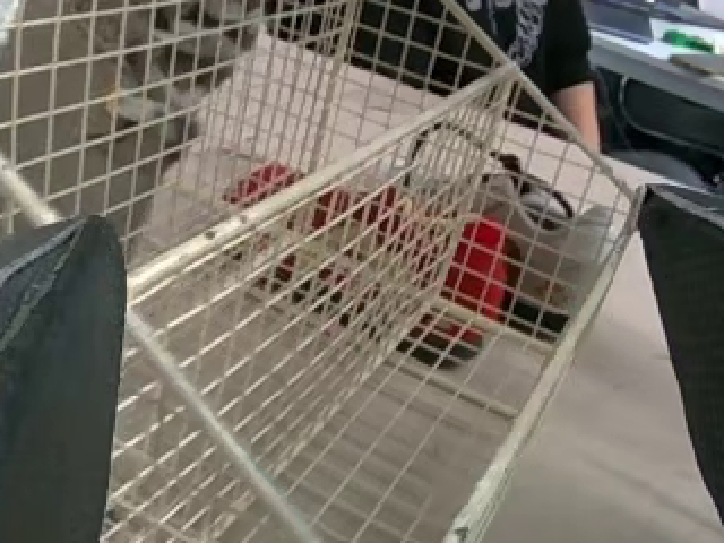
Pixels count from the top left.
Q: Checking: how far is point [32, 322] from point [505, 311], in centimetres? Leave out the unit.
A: 38.7
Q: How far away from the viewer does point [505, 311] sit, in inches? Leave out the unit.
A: 17.5
